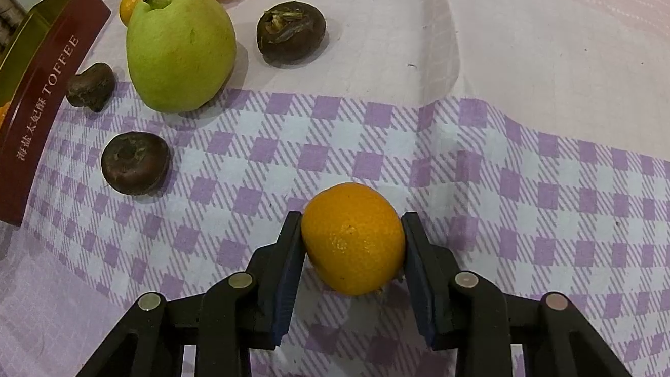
How much jaw opening does the smooth orange seen at <352, 230> require? Report lengths in inches.
Answer: 1.3 inches
What's the camera depth reading for the green pear? Report lengths in inches.
Answer: 4.6 inches
